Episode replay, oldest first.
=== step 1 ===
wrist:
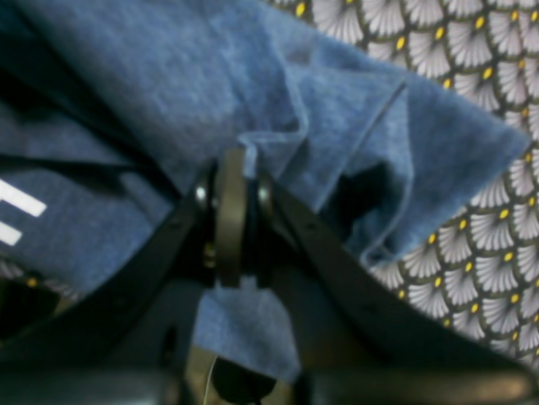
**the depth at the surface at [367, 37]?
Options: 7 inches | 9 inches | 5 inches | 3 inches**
7 inches

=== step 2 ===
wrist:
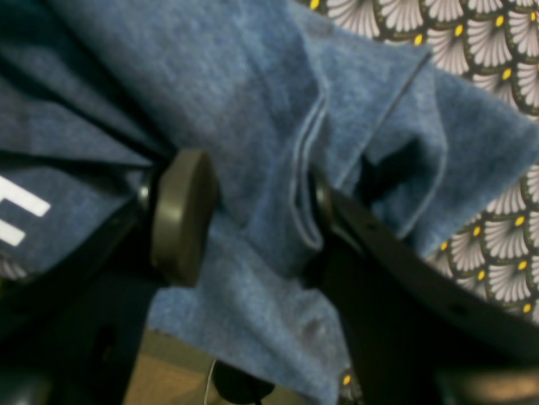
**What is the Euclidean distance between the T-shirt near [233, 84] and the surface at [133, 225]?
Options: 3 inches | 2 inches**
2 inches

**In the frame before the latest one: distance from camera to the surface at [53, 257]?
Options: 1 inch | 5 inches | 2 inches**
5 inches

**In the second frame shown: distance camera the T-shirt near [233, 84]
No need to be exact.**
4 inches

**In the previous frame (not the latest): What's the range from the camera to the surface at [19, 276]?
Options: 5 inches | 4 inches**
5 inches

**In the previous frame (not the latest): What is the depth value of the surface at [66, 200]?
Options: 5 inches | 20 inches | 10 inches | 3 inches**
5 inches

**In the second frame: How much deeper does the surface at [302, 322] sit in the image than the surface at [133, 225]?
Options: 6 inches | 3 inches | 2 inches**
3 inches

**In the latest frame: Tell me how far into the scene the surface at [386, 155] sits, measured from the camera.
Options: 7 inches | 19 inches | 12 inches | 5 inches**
5 inches

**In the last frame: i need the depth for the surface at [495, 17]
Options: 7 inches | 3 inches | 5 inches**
7 inches

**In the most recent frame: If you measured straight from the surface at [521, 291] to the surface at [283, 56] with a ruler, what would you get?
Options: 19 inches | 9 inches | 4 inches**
9 inches

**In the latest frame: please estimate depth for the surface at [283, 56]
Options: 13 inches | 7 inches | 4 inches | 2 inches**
4 inches

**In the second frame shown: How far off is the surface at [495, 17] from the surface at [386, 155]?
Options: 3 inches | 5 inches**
5 inches

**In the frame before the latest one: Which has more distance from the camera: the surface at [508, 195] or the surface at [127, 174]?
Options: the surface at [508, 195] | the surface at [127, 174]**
the surface at [508, 195]

